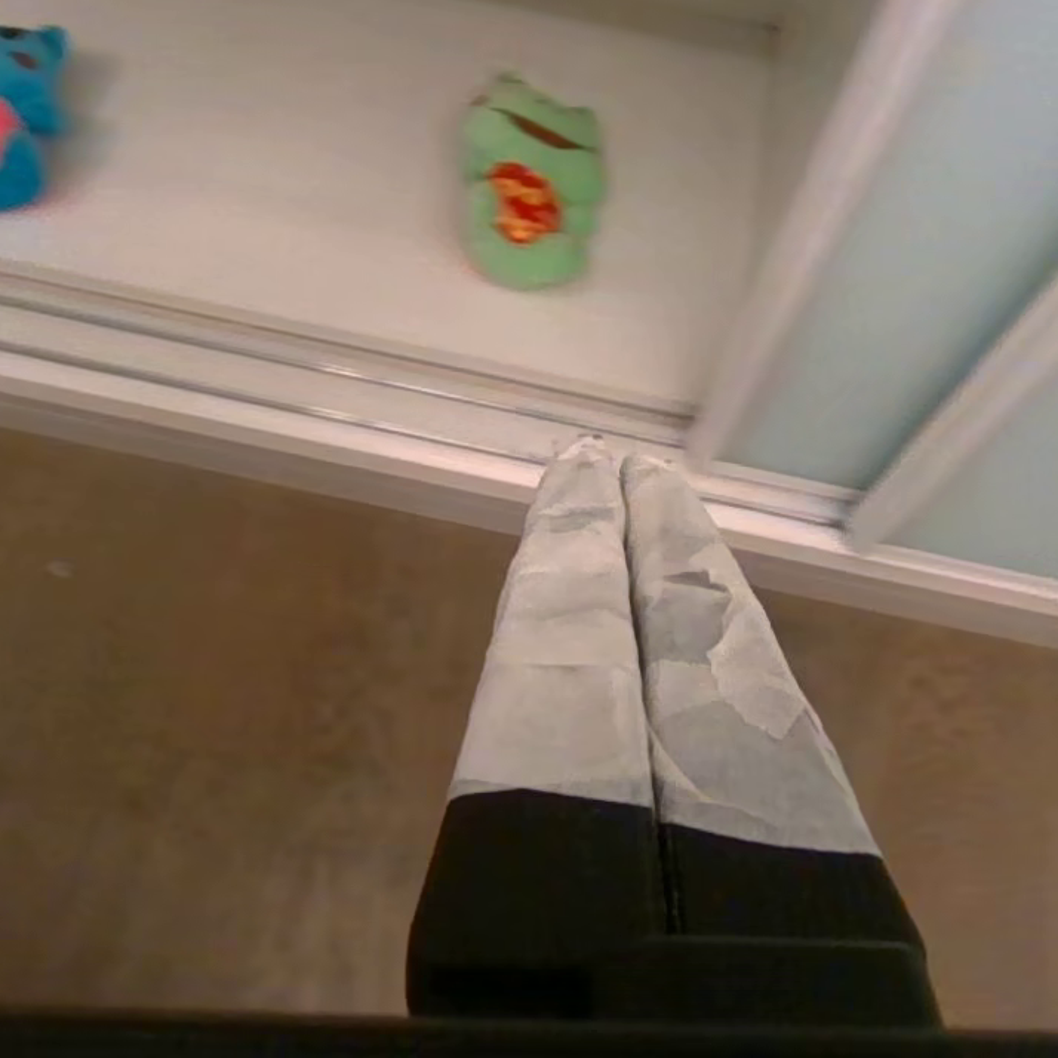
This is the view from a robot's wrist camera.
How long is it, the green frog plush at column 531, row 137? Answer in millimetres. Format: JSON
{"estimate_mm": 165}
